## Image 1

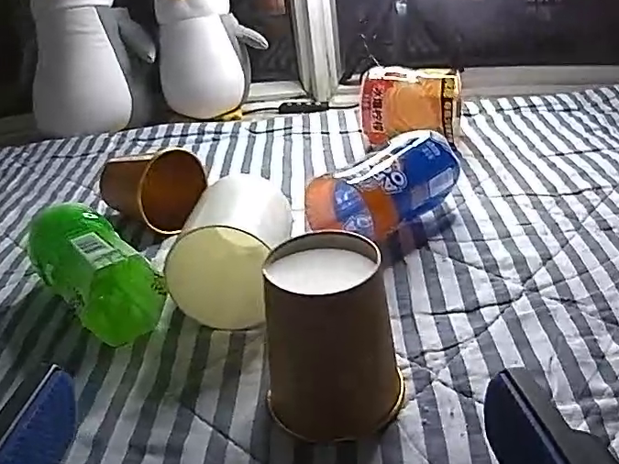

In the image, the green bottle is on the left.
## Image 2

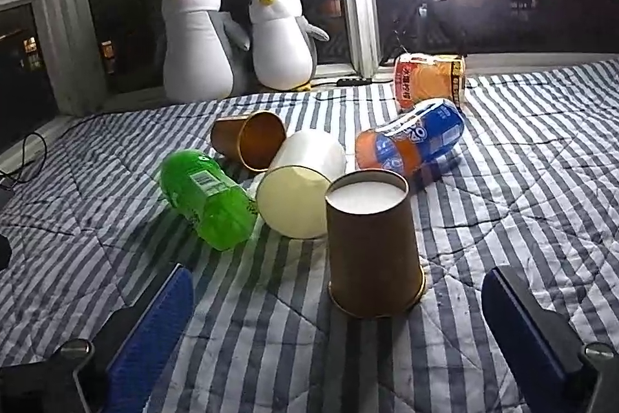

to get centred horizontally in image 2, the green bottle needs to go right.
